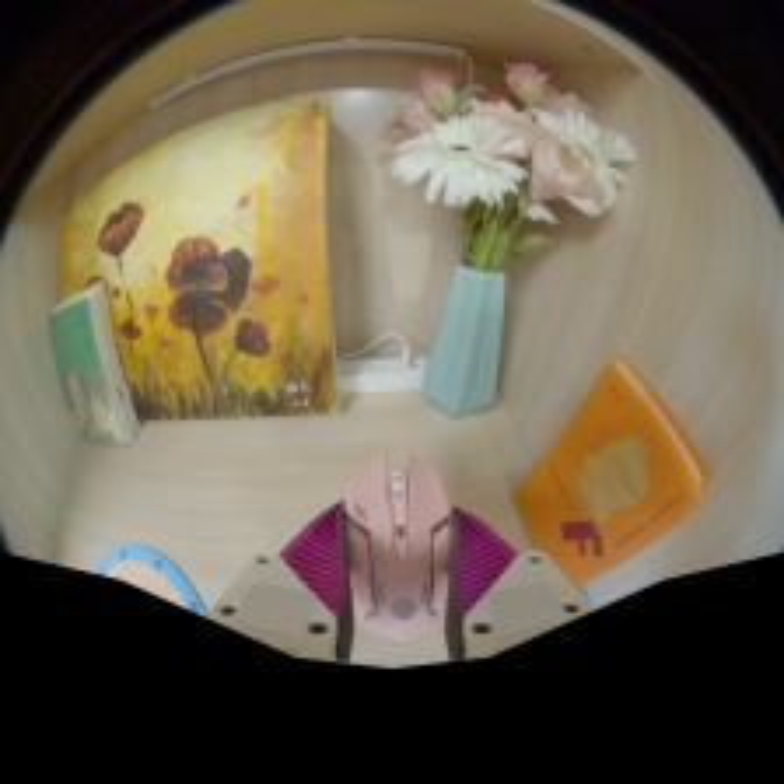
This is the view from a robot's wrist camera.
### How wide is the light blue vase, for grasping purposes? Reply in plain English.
A grasp on the light blue vase requires a jaw opening of about 7.0 cm.

